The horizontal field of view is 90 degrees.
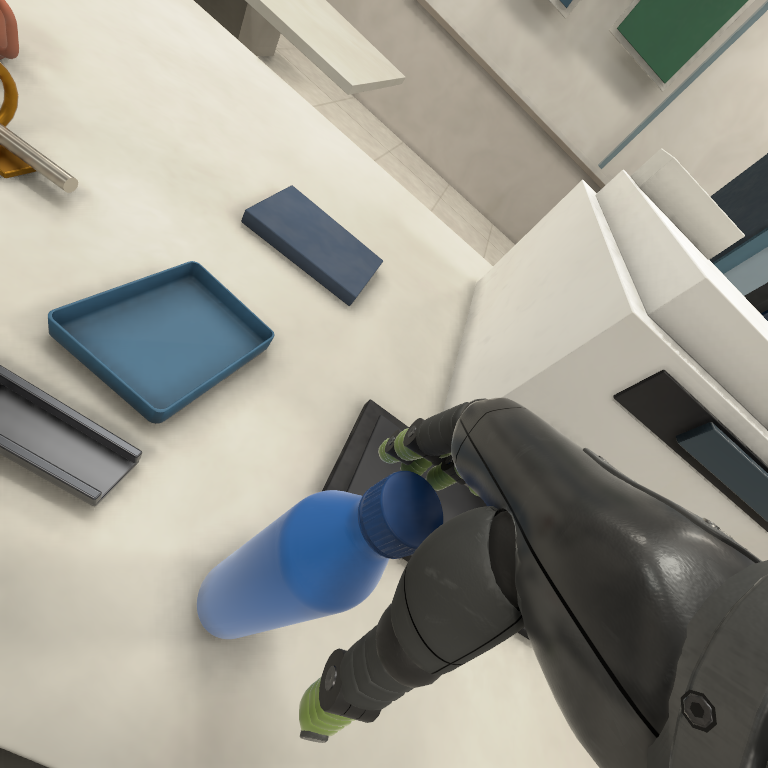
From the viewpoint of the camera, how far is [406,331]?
71.5cm

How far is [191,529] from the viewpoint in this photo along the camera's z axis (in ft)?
1.152

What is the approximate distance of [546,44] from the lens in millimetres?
3049

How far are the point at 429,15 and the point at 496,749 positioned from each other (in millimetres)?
4350

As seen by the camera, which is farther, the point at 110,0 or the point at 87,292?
the point at 110,0

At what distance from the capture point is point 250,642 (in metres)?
0.331

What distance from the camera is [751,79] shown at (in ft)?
9.351

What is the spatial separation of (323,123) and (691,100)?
11.910 feet

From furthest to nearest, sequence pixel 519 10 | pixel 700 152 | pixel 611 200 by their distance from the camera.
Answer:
pixel 700 152
pixel 519 10
pixel 611 200

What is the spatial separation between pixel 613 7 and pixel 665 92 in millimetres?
745

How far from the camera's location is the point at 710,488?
1.643 ft

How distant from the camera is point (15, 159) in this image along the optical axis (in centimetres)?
43.9

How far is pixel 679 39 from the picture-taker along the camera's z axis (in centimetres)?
273.0

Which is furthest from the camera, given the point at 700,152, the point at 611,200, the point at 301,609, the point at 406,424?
the point at 700,152

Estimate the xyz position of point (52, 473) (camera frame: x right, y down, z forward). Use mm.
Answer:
(-259, 70, 297)

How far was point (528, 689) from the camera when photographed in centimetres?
46.1

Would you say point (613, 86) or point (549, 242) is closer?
point (549, 242)

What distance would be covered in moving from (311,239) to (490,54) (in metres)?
3.707

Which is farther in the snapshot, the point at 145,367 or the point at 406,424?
the point at 406,424

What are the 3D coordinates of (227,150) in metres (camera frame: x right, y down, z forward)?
(-0.288, -0.429, 0.699)

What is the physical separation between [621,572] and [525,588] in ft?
0.063

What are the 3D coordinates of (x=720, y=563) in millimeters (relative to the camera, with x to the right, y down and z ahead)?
(56, 30, 64)

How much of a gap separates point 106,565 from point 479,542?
34.4cm
